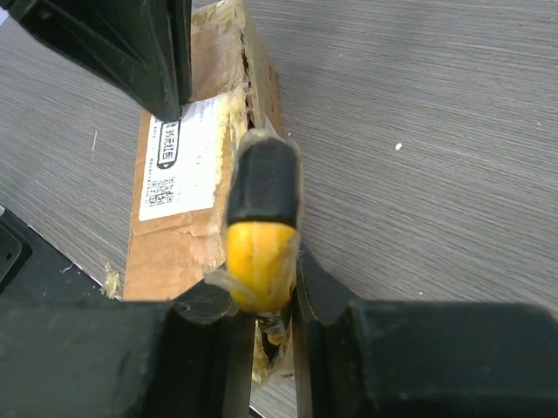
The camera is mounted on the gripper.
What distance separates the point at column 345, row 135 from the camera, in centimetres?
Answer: ~24.5 cm.
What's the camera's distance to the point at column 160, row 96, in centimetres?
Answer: ~18.3 cm.
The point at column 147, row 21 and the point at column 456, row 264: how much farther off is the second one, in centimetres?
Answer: ~4.7 cm.
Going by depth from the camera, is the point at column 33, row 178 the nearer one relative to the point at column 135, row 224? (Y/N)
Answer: N.
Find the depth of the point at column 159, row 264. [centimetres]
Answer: ~16.7 cm.
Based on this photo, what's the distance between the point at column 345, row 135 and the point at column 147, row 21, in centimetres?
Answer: ~14.7 cm.
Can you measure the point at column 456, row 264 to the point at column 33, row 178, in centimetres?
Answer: ~38.5 cm.
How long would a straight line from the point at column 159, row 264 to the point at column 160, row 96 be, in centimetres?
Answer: ~8.9 cm.
